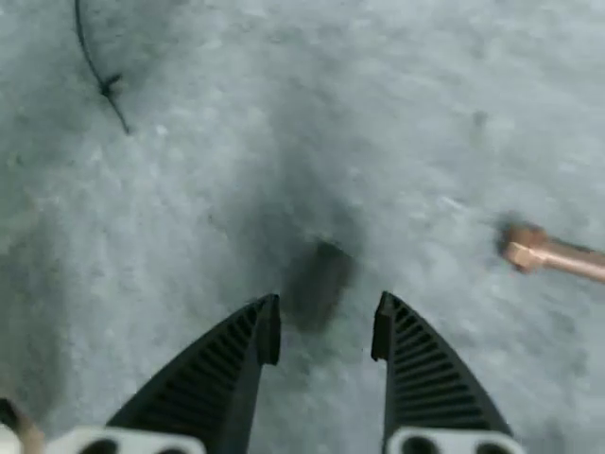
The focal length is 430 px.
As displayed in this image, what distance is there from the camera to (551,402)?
15.5 centimetres

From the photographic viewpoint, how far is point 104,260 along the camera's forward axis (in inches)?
7.66

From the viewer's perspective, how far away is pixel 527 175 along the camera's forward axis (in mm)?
184

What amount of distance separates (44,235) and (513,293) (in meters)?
0.210

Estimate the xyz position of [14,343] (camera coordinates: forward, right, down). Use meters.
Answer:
(0.187, -0.131, 0.051)

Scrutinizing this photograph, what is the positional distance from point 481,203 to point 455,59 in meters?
0.075

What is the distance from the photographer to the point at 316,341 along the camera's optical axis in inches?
6.78

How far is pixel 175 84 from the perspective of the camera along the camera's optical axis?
0.221 m

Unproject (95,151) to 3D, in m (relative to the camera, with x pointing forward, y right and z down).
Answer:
(0.214, -0.109, -0.038)

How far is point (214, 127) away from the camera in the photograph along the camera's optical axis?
8.27 inches

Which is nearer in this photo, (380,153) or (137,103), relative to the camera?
(380,153)

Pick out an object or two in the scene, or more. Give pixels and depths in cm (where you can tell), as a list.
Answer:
- little black sleeve [320, 280]: 17.9 cm
- thin black cable [104, 87]
- copper bolt [553, 258]: 16.3 cm

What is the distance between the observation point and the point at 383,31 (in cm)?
21.6

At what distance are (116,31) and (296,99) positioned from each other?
0.376ft

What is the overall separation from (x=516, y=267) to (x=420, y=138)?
6.9 centimetres

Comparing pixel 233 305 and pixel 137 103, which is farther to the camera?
pixel 137 103

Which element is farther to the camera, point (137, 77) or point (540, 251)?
point (137, 77)

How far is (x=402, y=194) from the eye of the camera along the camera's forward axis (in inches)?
7.38
